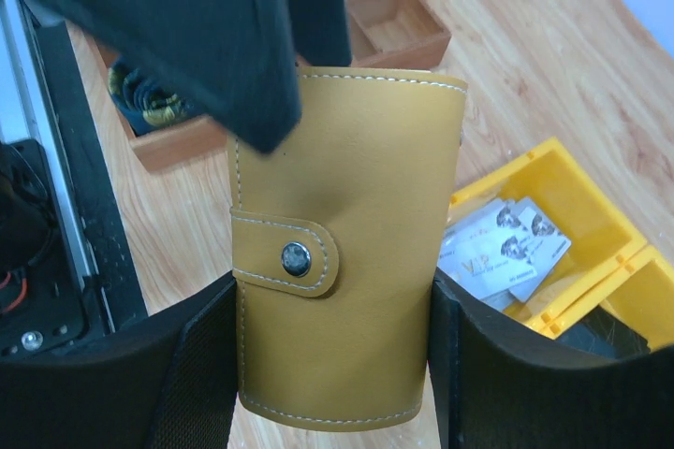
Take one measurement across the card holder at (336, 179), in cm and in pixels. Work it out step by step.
Actual span ≈ 6.1 cm
Edge pixels: (231, 232), (436, 259)
Span in the image = √((436 − 231)² + (259 − 232)²) = 207 px
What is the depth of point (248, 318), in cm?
12.0
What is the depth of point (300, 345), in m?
0.113
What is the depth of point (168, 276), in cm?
35.0
